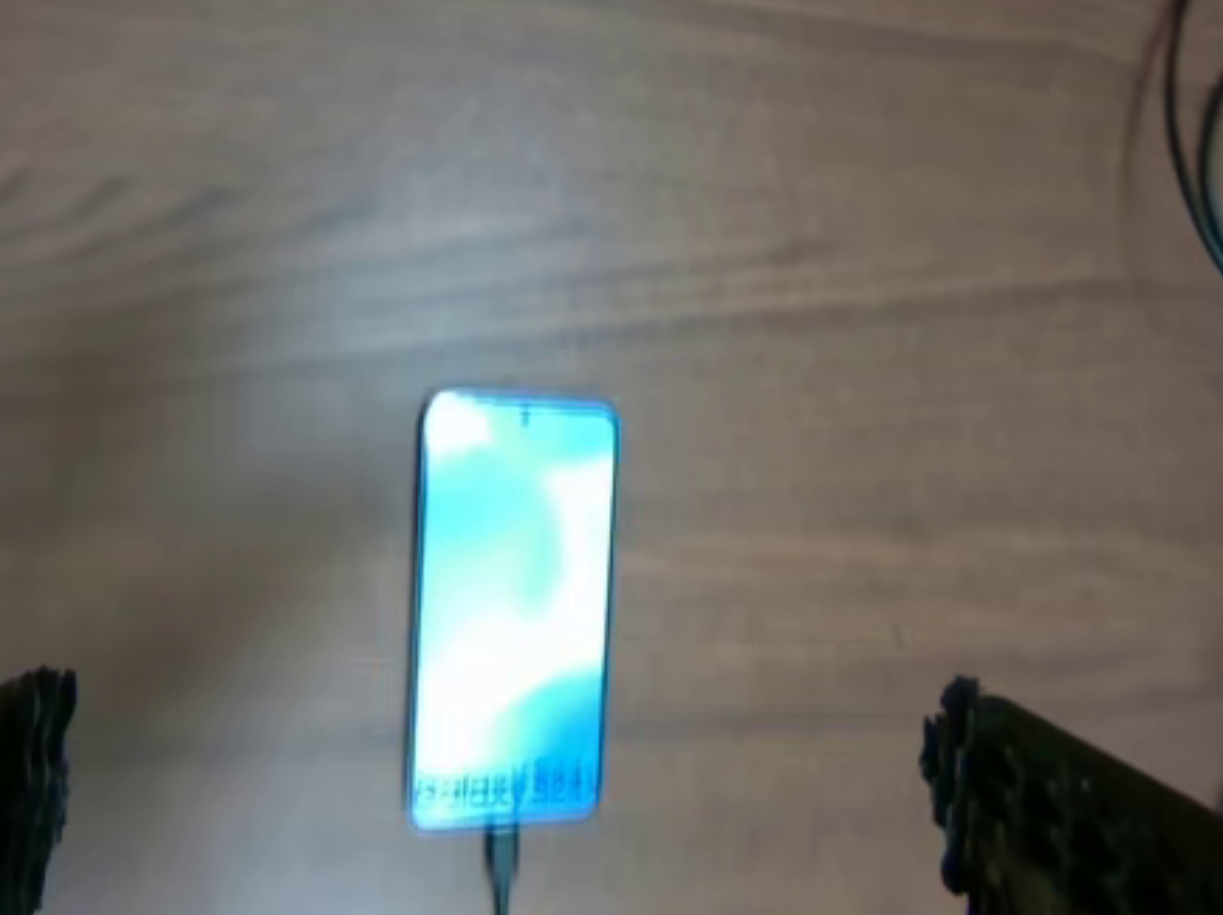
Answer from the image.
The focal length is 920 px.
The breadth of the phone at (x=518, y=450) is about 7.4 cm.
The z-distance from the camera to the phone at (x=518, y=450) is 34.2 cm.
